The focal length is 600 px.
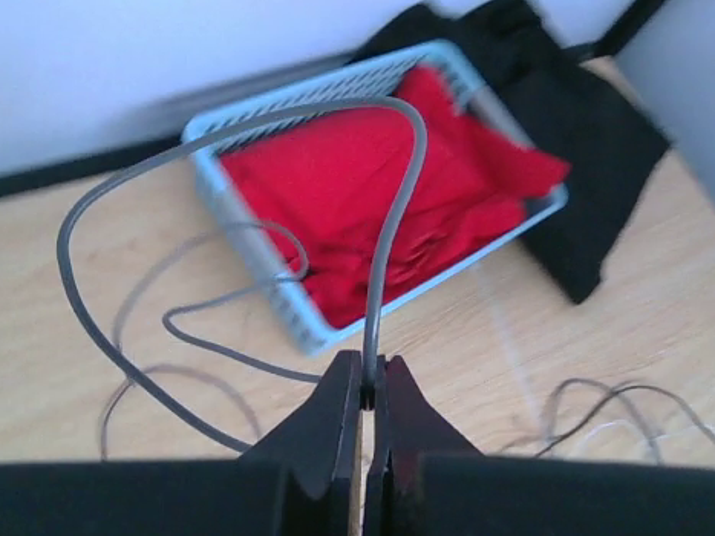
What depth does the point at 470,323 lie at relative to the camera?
57.4 centimetres

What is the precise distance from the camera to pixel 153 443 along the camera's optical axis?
438 mm

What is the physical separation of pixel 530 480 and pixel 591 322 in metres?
0.637

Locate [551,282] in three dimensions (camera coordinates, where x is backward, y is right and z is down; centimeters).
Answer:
(-62.9, 20.5, 1.6)

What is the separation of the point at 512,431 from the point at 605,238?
0.266m

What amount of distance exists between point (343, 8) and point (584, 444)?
46.1cm

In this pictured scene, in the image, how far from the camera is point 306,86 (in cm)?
53.3

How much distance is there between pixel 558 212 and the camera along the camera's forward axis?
624mm

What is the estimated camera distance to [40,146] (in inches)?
19.70

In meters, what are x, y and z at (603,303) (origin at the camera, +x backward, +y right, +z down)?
(-0.640, 0.266, 0.039)

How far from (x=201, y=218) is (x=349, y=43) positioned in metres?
0.231

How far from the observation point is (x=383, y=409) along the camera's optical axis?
103 millimetres

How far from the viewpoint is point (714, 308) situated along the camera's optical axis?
69.1 centimetres

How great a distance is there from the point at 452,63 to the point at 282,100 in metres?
0.188

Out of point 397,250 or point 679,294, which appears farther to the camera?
point 679,294

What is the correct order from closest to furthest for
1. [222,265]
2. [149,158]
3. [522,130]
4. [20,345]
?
[20,345], [222,265], [149,158], [522,130]

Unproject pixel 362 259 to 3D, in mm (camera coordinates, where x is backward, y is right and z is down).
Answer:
(-505, 4, -7)

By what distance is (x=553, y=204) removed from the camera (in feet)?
1.854

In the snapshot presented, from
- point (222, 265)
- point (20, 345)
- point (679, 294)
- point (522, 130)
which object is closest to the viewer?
point (20, 345)

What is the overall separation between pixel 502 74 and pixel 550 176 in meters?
0.146

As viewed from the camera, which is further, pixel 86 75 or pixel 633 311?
pixel 633 311

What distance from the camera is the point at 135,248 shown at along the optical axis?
50.0 centimetres

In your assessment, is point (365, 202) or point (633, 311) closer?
point (365, 202)
